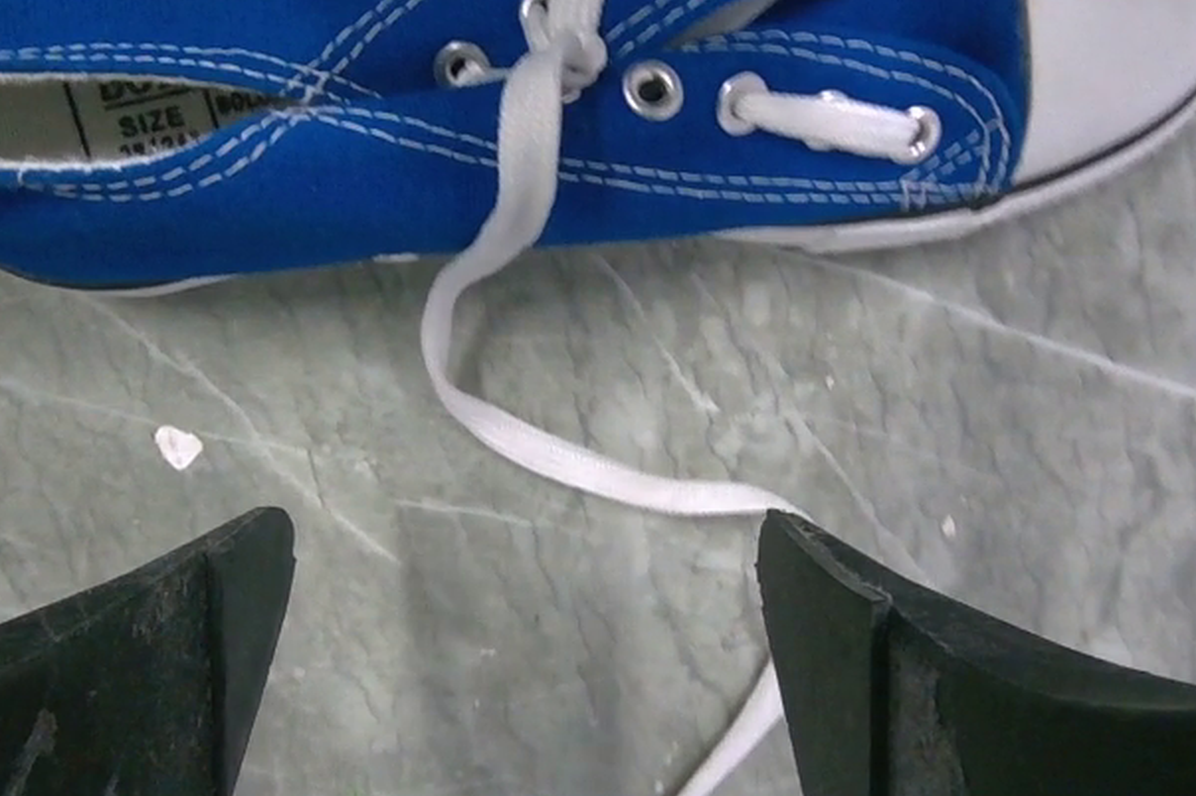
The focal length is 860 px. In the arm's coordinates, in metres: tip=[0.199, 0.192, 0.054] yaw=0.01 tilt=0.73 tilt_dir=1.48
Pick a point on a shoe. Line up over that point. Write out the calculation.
Shoe: pixel (141, 121)
Where the gripper would land: (513, 477)
Gap right in the image ≈ -0.067 m
Gap up in the image ≈ 0.072 m
Image right, in the arm's axes = (cos(yaw), sin(yaw)) = (cos(0.01), sin(0.01)) = (1.000, 0.010)
Image up, in the arm's axes = (-sin(yaw), cos(yaw)) = (-0.010, 1.000)
Move = gap right × image right + gap up × image up = -0.067 × (1.000, 0.010) + 0.072 × (-0.010, 1.000) = (-0.068, 0.071) m
New position = tip + move = (0.199, 0.192) + (-0.068, 0.071) = (0.131, 0.263) m
Distance to move = √((-0.068)² + 0.071²) = 0.098 m
Lined up before the move (within 0.02 m)? 0.098 ≥ 0.02, so no
